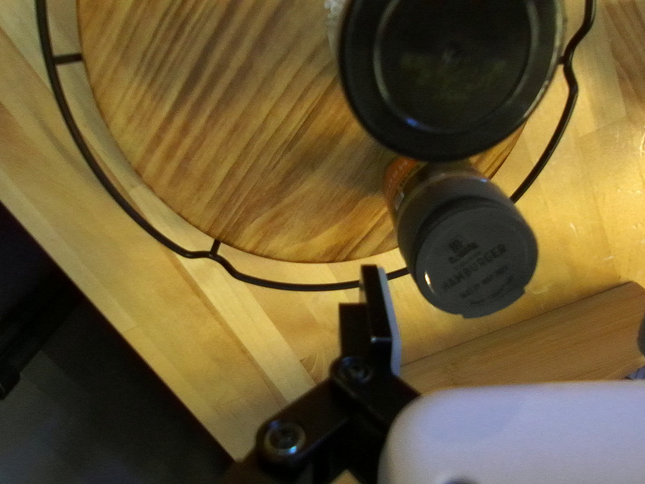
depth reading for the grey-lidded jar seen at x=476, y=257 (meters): 0.153
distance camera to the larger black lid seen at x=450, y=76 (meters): 0.116
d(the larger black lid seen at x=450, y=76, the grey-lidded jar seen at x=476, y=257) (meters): 0.061
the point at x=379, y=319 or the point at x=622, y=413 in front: point at x=622, y=413
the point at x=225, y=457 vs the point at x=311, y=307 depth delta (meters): 0.286
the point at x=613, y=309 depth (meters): 0.308
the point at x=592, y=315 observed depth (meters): 0.312
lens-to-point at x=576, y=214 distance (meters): 0.299
